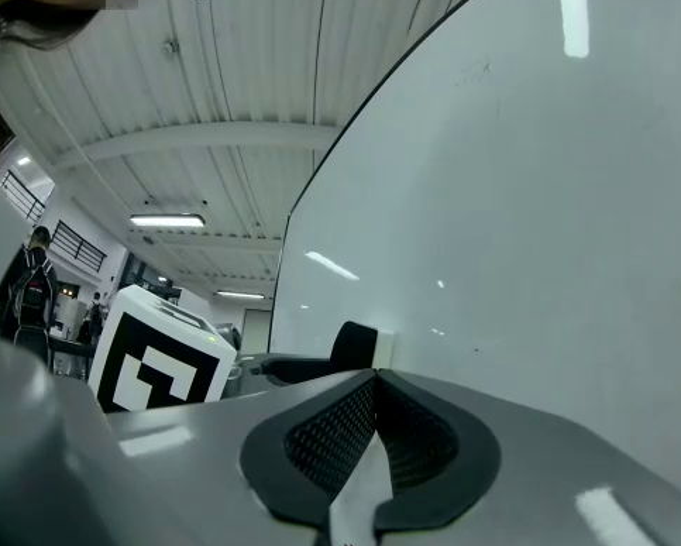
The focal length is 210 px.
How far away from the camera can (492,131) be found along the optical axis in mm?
118

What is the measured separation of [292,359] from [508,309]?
176mm

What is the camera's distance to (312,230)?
465mm

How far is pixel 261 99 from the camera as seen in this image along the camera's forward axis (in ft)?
4.140

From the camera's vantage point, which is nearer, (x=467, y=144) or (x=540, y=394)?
(x=540, y=394)

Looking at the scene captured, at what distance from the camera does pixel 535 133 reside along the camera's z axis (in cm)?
8.8

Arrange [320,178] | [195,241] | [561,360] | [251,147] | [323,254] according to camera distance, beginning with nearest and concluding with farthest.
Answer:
[561,360], [323,254], [320,178], [251,147], [195,241]

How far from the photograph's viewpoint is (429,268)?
0.155 m

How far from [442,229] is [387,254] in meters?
0.067

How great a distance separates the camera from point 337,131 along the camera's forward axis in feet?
4.691

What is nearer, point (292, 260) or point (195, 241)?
point (292, 260)

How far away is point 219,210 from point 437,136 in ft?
9.377

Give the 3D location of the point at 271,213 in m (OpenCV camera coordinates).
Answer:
(-0.831, -0.696, 2.498)

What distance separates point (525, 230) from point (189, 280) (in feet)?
16.452

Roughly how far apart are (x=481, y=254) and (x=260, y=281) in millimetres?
4261

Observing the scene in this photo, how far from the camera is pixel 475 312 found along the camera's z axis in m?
0.113

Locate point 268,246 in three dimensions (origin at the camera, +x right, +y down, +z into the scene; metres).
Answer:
(-1.035, -0.380, 3.054)

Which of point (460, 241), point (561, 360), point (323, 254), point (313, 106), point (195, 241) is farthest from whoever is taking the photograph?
point (195, 241)

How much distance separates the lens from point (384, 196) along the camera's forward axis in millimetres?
236

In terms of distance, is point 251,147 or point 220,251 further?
point 220,251

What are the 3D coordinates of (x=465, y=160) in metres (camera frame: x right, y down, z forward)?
(0.097, -0.092, 0.139)

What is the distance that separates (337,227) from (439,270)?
21.8cm

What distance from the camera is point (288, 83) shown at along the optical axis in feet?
3.798
